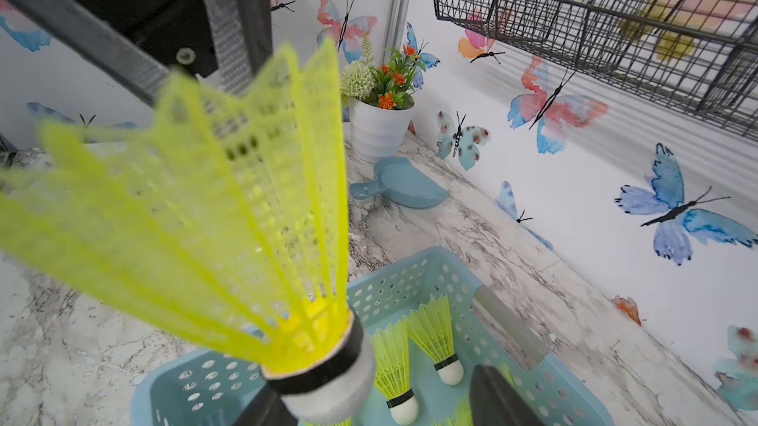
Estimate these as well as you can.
the white plant pot width estimate: 10 cm
the shuttlecock located at 431,335 z distance from camera: 32 cm
the blue scoop camera distance: 59 cm
